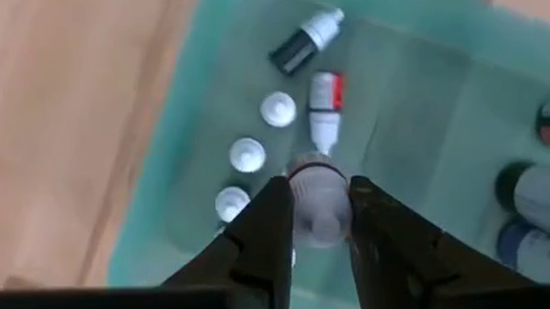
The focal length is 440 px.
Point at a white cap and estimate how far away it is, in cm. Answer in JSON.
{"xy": [248, 151], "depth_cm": 22.4}
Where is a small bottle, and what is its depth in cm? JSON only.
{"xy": [317, 31], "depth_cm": 24.5}
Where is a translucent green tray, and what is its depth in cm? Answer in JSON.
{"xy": [453, 64], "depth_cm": 26.9}
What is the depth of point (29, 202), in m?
0.258
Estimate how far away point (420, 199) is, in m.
0.268
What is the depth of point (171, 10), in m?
0.261
